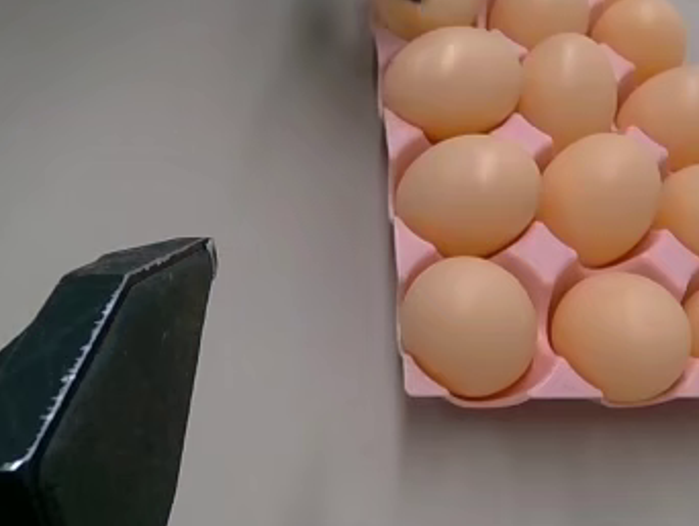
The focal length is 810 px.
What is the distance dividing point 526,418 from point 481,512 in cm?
3.6

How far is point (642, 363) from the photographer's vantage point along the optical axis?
0.751 ft

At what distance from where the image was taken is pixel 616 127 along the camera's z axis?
1.006 ft

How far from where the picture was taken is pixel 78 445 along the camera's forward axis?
0.065 m

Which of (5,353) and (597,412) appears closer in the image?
(5,353)

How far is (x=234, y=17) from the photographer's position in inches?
13.59

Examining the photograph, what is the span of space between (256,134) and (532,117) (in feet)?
0.340

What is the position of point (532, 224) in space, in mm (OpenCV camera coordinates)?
(60, -13, 259)

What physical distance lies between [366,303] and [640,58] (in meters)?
0.156

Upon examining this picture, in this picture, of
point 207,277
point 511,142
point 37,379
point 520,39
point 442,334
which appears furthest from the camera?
point 520,39

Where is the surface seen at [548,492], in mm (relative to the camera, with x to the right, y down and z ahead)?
(60, 69, 242)

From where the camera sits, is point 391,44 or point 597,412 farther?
point 391,44

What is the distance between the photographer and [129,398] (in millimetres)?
74

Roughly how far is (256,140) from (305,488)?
0.443 feet

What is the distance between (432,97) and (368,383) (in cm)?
9.8

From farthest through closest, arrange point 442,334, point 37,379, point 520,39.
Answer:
point 520,39 > point 442,334 > point 37,379

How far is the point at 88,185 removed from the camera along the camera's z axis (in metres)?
0.284

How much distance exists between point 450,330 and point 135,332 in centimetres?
15.8

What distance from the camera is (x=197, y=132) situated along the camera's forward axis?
11.98 inches

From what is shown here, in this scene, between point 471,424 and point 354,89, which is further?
point 354,89

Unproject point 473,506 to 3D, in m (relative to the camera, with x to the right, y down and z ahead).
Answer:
(0.036, 0.071, 0.236)

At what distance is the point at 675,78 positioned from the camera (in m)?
0.302

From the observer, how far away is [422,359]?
22.9 centimetres
